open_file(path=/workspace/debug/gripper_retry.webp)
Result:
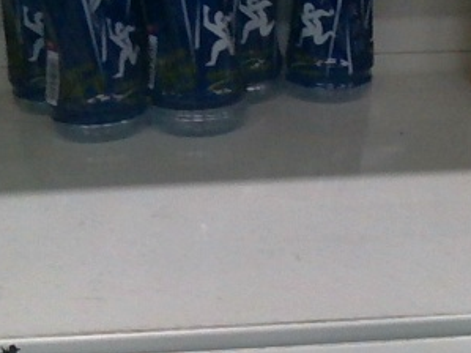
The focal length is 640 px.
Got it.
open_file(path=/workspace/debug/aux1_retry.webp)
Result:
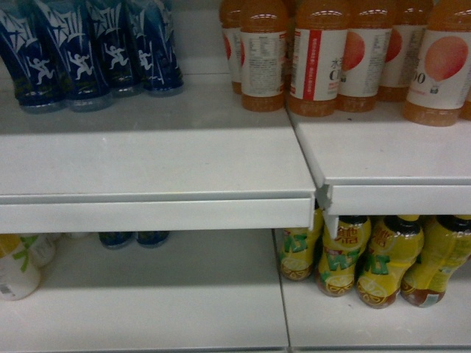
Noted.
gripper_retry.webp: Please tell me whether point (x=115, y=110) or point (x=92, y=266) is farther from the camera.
point (x=115, y=110)
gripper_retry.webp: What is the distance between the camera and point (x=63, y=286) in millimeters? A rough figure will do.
283
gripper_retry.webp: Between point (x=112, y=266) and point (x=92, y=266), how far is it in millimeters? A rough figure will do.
10
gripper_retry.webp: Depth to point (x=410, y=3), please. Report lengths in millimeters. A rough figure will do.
541
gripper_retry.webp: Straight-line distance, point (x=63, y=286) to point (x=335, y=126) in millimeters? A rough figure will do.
246
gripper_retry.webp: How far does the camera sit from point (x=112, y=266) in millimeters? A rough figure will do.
296
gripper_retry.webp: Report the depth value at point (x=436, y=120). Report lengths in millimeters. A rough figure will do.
465
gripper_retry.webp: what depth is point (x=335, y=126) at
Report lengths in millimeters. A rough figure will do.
459
